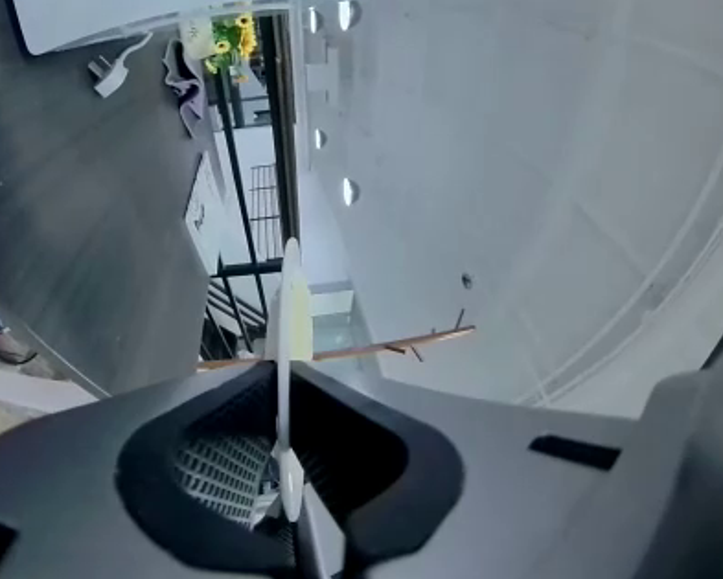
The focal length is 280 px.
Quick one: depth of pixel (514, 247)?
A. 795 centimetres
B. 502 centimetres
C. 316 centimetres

C. 316 centimetres

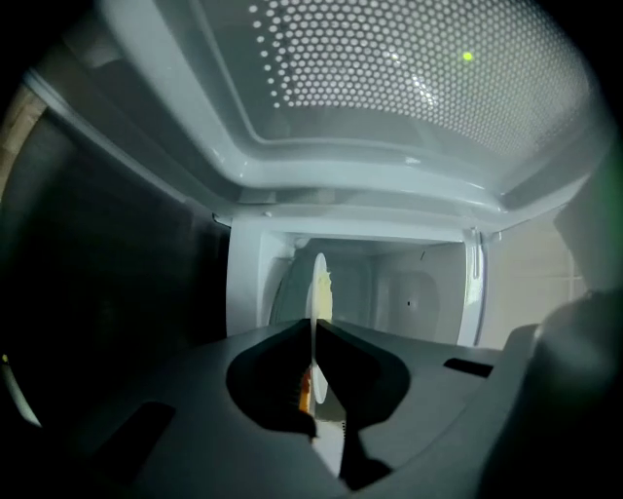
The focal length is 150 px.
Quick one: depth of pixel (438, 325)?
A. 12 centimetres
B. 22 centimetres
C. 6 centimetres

A. 12 centimetres

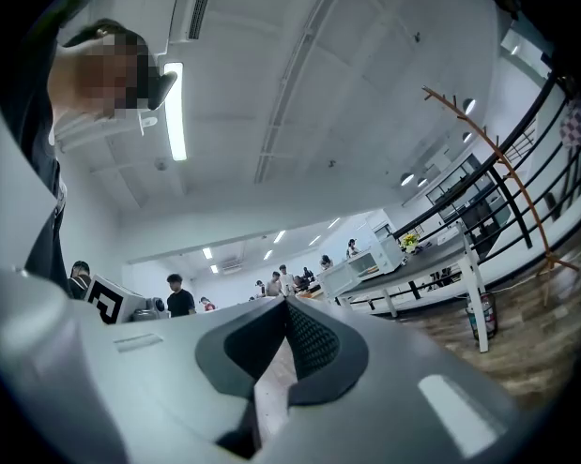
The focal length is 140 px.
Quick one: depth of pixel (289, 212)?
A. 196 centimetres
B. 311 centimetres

B. 311 centimetres

